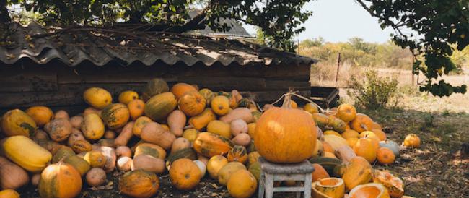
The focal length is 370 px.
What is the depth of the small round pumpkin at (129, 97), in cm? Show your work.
Edge pixels: (118, 101), (137, 92)
Real span ≈ 34.1 cm
Span in pixels = √((137 − 118)² + (101 − 92)²) = 21 px
Distance = focal length × real span / span in pixels = 370 × 34.1 / 21 = 600.8 cm
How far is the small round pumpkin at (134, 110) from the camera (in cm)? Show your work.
Edge pixels: (134, 99), (134, 120)
Real span ≈ 32.3 cm
Span in pixels = 120 − 99 = 21 px
Distance = focal length × real span / span in pixels = 370 × 32.3 / 21 = 569.1 cm
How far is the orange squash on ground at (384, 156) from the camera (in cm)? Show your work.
Edge pixels: (376, 156), (395, 156)
Real span ≈ 31.2 cm
Span in pixels = 395 − 376 = 19 px
Distance = focal length × real span / span in pixels = 370 × 31.2 / 19 = 607.6 cm
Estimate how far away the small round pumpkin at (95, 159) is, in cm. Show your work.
Edge pixels: (83, 158), (106, 158)
Real span ≈ 29.2 cm
Span in pixels = 106 − 83 = 23 px
Distance = focal length × real span / span in pixels = 370 × 29.2 / 23 = 469.7 cm
